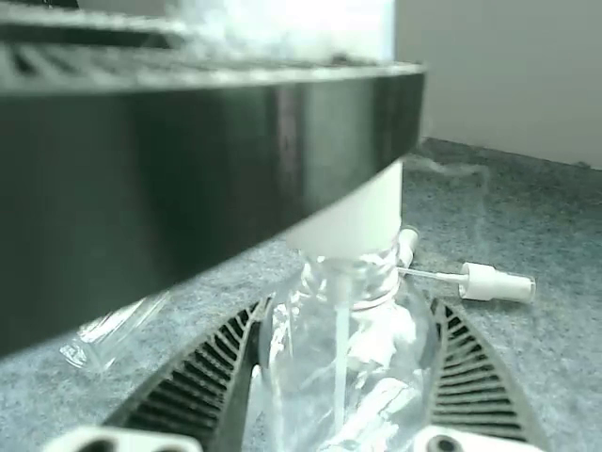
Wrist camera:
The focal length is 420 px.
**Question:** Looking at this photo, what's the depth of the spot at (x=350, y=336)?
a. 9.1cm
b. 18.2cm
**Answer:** a.

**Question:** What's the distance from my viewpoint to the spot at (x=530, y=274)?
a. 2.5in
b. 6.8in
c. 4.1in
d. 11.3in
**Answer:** d.

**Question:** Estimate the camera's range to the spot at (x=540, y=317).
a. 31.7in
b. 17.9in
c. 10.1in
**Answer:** c.

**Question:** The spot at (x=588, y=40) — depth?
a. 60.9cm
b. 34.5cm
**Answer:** b.

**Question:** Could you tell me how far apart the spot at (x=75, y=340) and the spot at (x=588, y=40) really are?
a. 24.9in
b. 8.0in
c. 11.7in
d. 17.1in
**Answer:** d.

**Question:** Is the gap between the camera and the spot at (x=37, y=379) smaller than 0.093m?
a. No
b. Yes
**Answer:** a.

